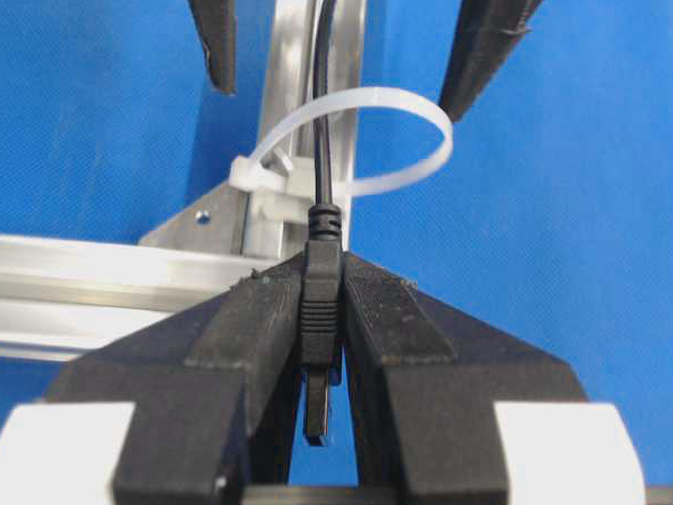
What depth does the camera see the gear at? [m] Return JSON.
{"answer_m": null}

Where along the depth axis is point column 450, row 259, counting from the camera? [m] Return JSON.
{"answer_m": 0.233}

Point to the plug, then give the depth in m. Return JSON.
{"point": [319, 305], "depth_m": 0.133}

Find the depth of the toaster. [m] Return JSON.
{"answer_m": null}

